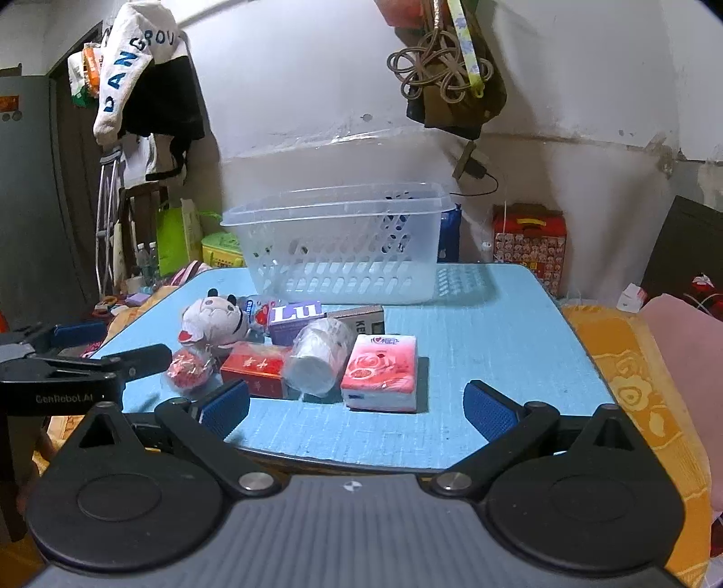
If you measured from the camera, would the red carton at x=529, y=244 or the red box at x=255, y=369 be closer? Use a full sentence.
Looking at the red carton at x=529, y=244 and the red box at x=255, y=369, the camera sits closer to the red box.

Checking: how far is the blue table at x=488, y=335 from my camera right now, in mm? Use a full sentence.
The blue table at x=488, y=335 appears at a camera distance of 330 mm.

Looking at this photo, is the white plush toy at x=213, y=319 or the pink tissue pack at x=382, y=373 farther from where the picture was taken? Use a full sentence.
As for the white plush toy at x=213, y=319 and the pink tissue pack at x=382, y=373, the farther away is the white plush toy.

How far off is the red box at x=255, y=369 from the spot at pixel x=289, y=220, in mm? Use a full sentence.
The vector from the spot at pixel x=289, y=220 to the red box at x=255, y=369 has a length of 173 mm.

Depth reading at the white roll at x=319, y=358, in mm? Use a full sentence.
In this image, the depth of the white roll at x=319, y=358 is roughly 247 mm.

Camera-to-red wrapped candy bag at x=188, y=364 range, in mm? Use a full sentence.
From where the picture was taken, the red wrapped candy bag at x=188, y=364 is about 268 mm away.

